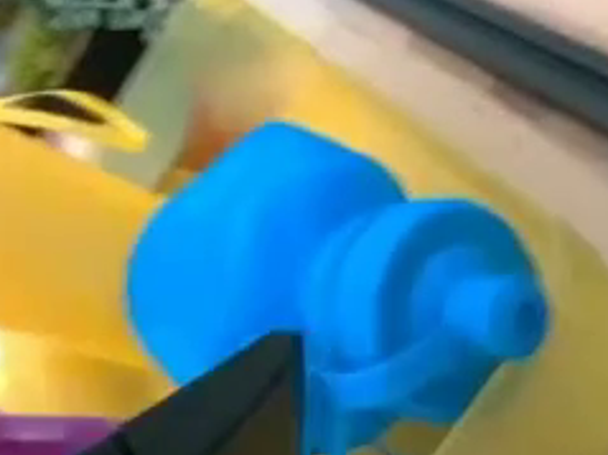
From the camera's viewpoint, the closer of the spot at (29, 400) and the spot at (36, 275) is the spot at (36, 275).
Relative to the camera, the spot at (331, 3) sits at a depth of 406 millimetres.
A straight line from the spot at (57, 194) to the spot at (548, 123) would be 171 millimetres long.
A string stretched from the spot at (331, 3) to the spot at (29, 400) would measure 225 millimetres.
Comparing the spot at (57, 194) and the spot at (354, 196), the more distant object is the spot at (57, 194).
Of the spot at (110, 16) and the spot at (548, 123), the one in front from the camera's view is the spot at (548, 123).
